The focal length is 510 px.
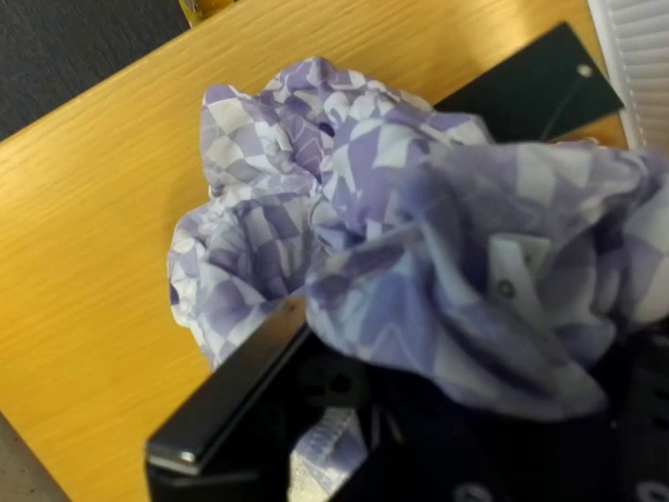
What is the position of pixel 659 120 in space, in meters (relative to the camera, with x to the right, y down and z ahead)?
(0.141, -0.057, 0.218)

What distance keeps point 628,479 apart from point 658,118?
200mm

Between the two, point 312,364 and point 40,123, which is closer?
point 312,364

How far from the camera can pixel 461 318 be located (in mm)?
94

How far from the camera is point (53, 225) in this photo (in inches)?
11.46

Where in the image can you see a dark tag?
(534, 86)

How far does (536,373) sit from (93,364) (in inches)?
11.44

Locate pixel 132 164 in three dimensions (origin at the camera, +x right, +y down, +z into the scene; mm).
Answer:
(-108, -47, 280)

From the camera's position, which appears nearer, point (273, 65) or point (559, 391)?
point (559, 391)

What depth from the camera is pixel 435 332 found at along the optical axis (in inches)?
3.69

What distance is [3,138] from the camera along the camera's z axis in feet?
3.430

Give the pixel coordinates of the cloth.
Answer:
(382, 160)

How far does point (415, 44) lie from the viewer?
0.838 ft

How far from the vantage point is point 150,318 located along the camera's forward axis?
0.304m

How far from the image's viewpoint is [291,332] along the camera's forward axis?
114 millimetres

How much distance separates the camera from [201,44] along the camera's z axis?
0.857ft

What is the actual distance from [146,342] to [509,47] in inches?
10.20

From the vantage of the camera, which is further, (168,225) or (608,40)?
(168,225)

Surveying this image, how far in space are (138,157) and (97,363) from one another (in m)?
0.128
